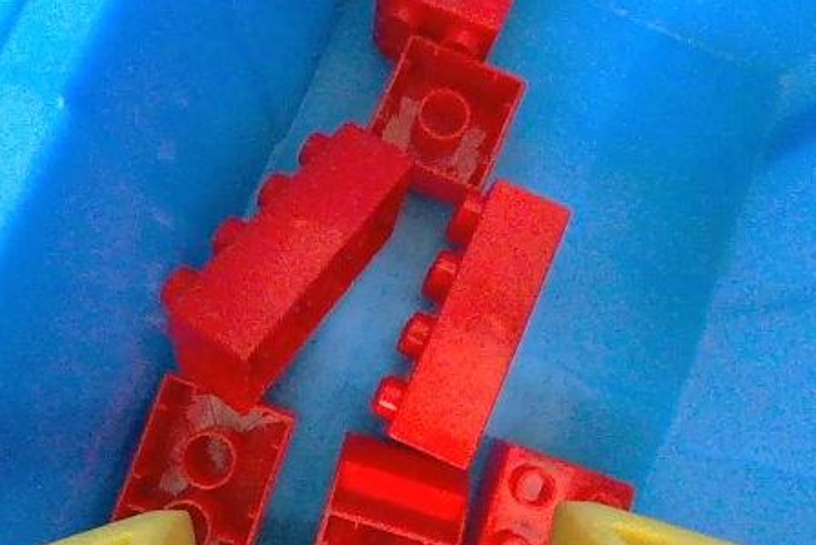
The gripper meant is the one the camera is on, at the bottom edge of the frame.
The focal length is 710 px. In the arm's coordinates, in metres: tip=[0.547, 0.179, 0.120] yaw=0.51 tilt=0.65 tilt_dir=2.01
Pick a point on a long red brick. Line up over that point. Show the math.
Long red brick: at (283, 263)
Spot straight below the gripper: (358, 493)
Error right in the image ≈ -0.016 m
Error up in the image ≈ 0.048 m
Image right, in the arm's axes = (cos(yaw), sin(yaw)) = (cos(0.51), sin(0.51)) = (0.873, 0.488)
Image up, in the arm's axes = (-sin(yaw), cos(yaw)) = (-0.488, 0.873)
Move = error right * image right + error up * image up = -0.016 * (0.873, 0.488) + 0.048 * (-0.488, 0.873) = (-0.037, 0.034) m
New position = tip + move = (0.547, 0.179) + (-0.037, 0.034) = (0.510, 0.213) m
Distance to move = sqrt((-0.037)^2 + 0.034^2) = 0.050 m
Lined up already (within 0.02 m)? 0.050 >= 0.02, so no
